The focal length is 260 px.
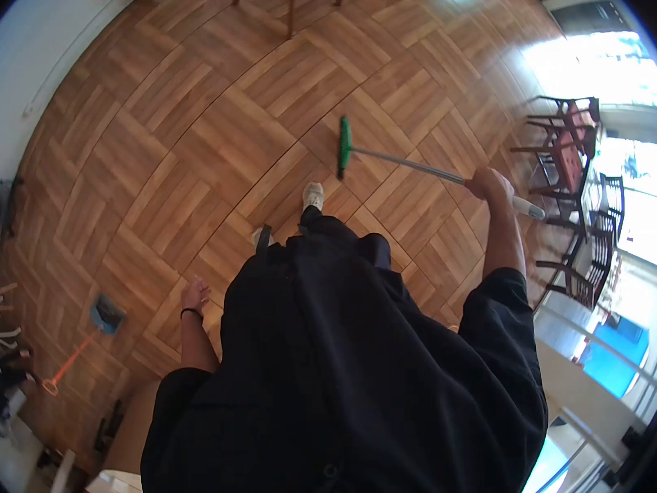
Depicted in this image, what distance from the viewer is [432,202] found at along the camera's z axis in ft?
5.062

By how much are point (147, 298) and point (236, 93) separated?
4.316 ft

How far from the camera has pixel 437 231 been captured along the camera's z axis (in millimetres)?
1617

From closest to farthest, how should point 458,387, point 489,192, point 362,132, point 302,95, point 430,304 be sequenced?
point 458,387, point 489,192, point 302,95, point 362,132, point 430,304

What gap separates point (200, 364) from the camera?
1.392ft

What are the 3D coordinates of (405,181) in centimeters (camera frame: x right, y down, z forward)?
(46.5, -38.9, 145.7)

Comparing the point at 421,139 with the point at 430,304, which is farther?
the point at 430,304

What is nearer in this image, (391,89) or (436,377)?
(436,377)

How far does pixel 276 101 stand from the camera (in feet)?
3.893

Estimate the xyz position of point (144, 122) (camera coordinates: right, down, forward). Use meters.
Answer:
(-1.003, -0.700, 0.999)

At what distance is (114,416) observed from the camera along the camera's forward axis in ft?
4.648

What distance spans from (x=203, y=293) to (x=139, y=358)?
141.3cm

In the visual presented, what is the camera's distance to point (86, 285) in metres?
1.103

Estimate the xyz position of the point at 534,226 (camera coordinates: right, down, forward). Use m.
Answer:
(2.065, -0.212, 1.907)

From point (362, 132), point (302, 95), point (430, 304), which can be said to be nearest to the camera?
point (302, 95)

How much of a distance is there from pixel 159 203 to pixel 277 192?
67.3cm

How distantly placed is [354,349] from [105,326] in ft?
6.120

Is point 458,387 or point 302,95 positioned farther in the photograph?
point 302,95

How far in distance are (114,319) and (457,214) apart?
245.0 centimetres

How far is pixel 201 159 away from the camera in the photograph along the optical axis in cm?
114.9

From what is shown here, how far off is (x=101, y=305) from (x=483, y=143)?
116.14 inches

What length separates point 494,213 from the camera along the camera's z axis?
367mm

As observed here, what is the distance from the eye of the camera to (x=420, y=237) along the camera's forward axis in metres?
1.591
